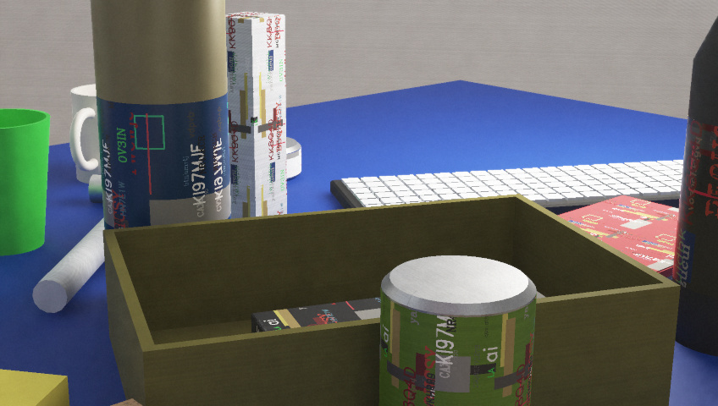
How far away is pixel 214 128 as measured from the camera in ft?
2.315

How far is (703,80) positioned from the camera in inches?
25.86

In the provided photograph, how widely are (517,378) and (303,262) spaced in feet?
0.879

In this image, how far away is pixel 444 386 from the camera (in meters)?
0.481

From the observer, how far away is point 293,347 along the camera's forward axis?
20.86 inches

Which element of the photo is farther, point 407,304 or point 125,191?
point 125,191

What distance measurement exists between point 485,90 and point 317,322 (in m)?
1.039

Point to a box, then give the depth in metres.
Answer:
(256, 113), 0.857 metres

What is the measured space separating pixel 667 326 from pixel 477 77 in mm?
3099

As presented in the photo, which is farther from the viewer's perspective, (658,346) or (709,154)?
(709,154)

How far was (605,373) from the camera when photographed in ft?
1.957

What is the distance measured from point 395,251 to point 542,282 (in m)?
0.105

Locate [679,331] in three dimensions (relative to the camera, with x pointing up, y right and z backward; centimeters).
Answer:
(-8.6, 21.3, -70.3)

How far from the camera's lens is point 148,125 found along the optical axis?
68.3 cm

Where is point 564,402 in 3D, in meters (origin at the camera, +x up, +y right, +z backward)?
(-0.112, 0.115, -0.593)

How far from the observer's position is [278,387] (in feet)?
1.749

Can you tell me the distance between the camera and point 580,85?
361.7cm

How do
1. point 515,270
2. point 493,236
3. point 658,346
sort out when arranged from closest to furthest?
point 515,270 < point 658,346 < point 493,236
